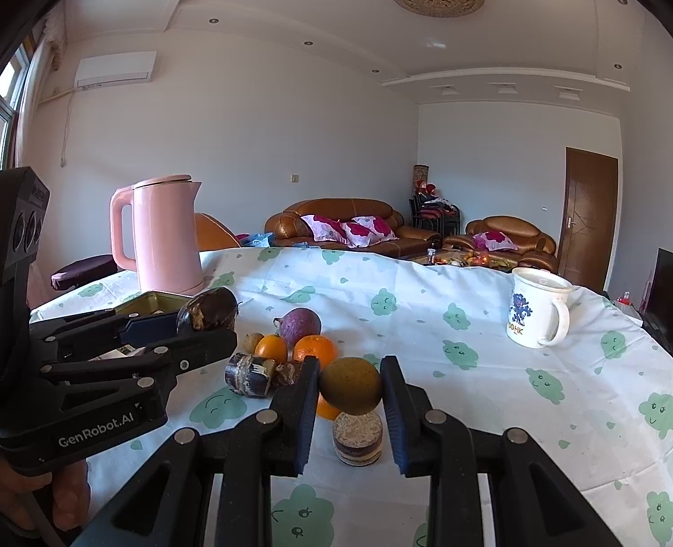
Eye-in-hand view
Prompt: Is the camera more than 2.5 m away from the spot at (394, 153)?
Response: yes

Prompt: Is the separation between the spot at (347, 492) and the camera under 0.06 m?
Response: no

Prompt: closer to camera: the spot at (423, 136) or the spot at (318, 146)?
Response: the spot at (318, 146)

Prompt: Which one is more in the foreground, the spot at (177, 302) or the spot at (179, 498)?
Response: the spot at (179, 498)

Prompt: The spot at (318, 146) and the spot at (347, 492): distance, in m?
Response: roughly 3.42 m

